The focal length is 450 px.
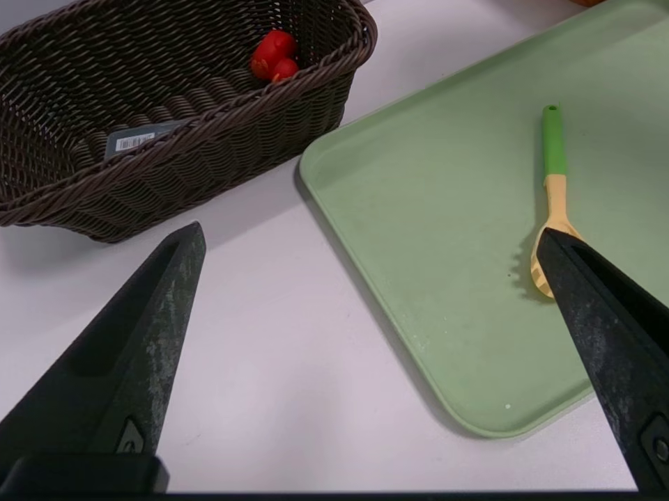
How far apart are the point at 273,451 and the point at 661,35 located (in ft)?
1.551

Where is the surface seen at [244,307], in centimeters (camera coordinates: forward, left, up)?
(32.6, 6.5, -4.1)

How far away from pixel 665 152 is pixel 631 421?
13.21 inches

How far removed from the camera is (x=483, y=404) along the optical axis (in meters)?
0.267

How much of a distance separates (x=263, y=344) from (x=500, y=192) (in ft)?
0.681

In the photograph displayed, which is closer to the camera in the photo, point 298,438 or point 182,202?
point 298,438

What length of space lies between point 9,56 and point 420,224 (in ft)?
1.181

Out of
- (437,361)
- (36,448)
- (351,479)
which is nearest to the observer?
(36,448)

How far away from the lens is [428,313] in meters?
0.300

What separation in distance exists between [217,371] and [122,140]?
8.66 inches

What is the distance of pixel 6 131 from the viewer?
0.353 m

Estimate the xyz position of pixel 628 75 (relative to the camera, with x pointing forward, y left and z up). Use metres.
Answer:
(0.379, -0.250, 0.149)

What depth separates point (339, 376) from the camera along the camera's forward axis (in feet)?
0.953

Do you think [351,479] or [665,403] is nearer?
[665,403]

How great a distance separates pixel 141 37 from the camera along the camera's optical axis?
39.8cm

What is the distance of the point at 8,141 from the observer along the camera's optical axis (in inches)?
13.63

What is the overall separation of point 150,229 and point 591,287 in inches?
13.81

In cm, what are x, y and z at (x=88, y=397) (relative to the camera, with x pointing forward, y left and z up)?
(6.8, 3.7, -2.2)

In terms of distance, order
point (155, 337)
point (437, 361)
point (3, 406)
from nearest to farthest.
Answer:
point (155, 337) < point (437, 361) < point (3, 406)

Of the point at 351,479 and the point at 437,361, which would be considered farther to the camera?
the point at 437,361

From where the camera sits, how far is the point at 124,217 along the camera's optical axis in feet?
1.121

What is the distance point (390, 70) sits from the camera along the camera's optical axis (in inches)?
16.99

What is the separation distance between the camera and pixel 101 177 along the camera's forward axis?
276 mm
